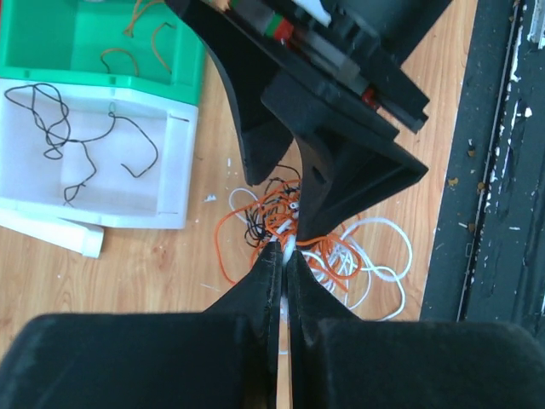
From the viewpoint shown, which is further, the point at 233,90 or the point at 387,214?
the point at 387,214

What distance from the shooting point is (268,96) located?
115mm

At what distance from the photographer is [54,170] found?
1.353ft

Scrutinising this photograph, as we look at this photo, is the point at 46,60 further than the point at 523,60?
Yes

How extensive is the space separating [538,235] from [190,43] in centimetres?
36.5

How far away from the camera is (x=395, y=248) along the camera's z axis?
347mm

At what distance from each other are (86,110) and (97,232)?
13.1cm

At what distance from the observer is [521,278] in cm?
32.2

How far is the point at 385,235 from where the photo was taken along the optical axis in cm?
34.9

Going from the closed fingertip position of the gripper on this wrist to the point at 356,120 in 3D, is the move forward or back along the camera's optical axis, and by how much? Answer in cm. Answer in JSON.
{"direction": "back", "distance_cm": 3.7}

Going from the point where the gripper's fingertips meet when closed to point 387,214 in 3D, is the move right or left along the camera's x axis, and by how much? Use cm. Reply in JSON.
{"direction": "right", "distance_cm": 10.5}

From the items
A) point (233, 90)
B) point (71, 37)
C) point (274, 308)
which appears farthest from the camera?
point (71, 37)

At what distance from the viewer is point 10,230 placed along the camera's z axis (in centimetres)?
44.5

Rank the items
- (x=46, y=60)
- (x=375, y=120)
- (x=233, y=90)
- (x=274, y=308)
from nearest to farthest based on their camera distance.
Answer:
(x=274, y=308) → (x=375, y=120) → (x=233, y=90) → (x=46, y=60)

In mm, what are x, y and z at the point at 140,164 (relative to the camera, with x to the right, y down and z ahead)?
(-143, -43, 403)

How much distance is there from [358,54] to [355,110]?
16 millimetres

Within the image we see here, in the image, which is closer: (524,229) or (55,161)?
(524,229)

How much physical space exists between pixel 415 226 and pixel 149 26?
1.123 feet

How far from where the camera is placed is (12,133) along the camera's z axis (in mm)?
361

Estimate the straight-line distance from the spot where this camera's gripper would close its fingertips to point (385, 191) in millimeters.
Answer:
65

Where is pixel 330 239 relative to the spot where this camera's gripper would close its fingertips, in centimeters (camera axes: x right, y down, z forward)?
(5.1, 1.4, 20.3)

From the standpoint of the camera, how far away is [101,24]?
0.41 m

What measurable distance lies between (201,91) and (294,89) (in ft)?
1.00

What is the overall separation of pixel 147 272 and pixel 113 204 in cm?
8.2

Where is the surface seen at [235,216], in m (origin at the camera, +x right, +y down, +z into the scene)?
(-0.038, 0.012, 0.382)

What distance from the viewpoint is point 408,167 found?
16.3 cm

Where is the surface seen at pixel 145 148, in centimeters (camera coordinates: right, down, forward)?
(-13.7, -6.0, 40.2)
